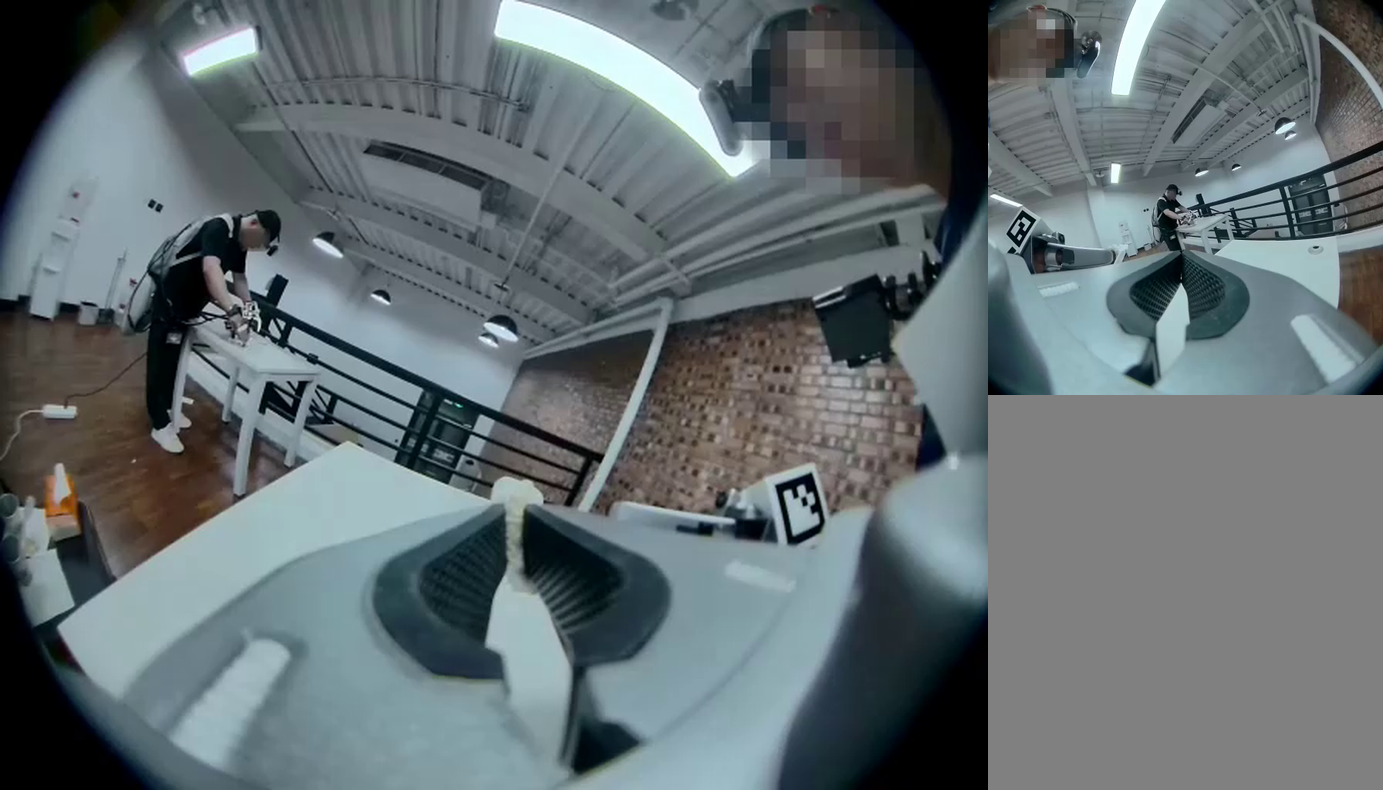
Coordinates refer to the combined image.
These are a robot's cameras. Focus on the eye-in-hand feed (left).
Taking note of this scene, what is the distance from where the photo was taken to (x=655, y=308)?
6.280 feet

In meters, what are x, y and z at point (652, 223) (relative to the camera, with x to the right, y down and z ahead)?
(1.296, -1.454, 1.531)

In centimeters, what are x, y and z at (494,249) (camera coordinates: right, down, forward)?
(-9.8, -203.0, 300.9)

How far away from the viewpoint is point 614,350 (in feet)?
8.656

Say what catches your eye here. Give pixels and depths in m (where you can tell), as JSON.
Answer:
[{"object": "person", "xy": [188, 281]}, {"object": "worktop", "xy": [293, 502]}, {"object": "small white table", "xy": [261, 380]}, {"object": "black railing", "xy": [386, 406], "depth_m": 5.182}, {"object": "tissue", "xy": [511, 499]}]

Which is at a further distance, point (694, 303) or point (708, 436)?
point (694, 303)

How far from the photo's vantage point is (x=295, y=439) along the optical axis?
129.4cm

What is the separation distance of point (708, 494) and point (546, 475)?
2000 mm

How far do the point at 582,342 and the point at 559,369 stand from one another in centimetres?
63.7

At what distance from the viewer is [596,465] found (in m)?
2.122

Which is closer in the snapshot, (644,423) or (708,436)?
(708,436)

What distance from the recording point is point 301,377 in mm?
1108

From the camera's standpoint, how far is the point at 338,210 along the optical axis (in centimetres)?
251.0

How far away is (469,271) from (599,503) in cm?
414.6

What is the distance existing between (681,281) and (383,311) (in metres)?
5.448

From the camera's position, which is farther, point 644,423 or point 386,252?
point 386,252

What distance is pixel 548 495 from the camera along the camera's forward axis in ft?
8.377

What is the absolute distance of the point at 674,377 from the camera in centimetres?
160.1
